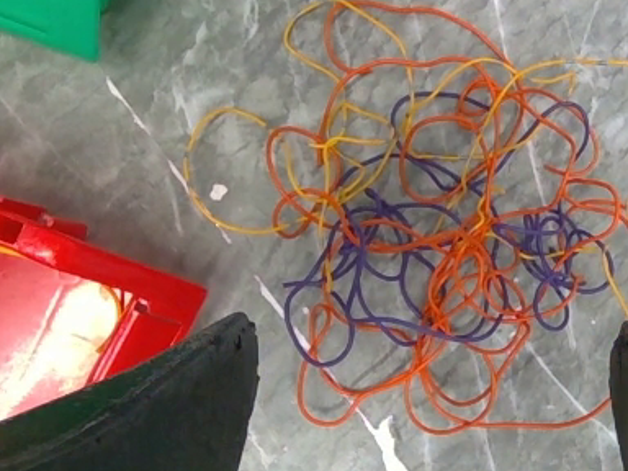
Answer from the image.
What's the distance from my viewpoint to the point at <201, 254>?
31 centimeters.
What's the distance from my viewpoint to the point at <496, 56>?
32 centimeters.
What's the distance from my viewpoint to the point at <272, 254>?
31 centimeters.
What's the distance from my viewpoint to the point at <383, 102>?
31 centimeters.
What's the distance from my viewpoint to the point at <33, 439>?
9 centimeters.
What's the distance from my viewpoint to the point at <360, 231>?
31 centimeters.
